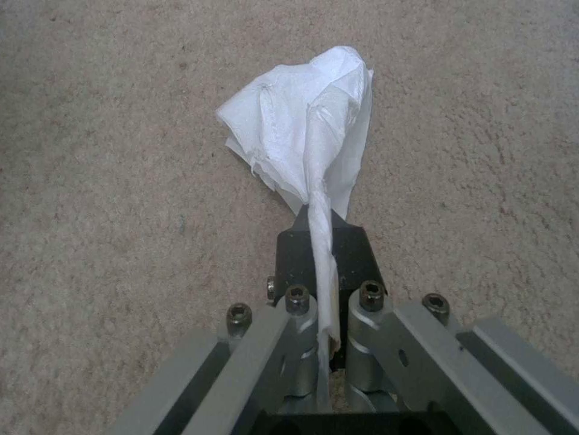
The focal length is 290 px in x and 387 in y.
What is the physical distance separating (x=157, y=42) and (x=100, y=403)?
14.1 cm

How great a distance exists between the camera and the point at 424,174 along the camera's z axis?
153mm

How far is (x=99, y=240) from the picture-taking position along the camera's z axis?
0.130 meters

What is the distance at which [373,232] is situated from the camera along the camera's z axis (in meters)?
0.141

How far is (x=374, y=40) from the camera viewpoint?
18.1 centimetres

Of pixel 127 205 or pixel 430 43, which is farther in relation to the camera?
pixel 430 43

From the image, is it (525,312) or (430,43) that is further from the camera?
(430,43)

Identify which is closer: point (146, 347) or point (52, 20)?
point (146, 347)

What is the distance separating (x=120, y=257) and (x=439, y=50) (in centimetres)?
20.0

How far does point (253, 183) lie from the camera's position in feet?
0.483

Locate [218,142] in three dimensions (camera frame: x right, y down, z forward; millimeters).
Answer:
(-37, -29, 152)

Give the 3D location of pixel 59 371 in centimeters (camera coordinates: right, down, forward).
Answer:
(-9.0, 4.5, 11.3)

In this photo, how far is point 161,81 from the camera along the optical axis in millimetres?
160

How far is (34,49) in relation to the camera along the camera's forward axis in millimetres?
159

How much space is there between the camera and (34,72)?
15.4 centimetres

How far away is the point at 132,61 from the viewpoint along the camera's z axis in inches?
6.38

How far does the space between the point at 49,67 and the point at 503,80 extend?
26.3cm

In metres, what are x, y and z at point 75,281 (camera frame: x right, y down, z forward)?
(-0.091, 0.021, 0.124)

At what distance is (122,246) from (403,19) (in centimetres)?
19.2

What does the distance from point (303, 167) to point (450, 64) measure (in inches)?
4.58

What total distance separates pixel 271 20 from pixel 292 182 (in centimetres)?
9.0
